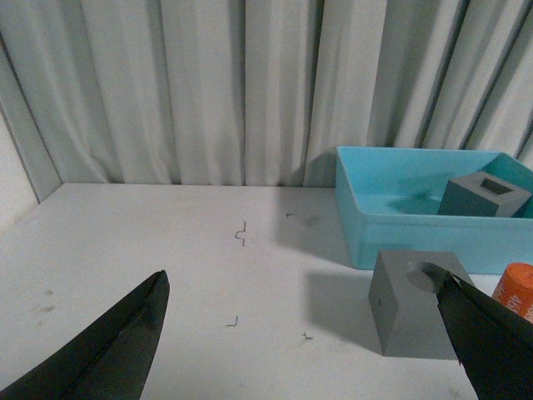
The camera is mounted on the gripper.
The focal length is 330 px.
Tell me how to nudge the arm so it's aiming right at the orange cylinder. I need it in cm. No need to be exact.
right: 26, down: 19
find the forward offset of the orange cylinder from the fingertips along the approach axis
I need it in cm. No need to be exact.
18
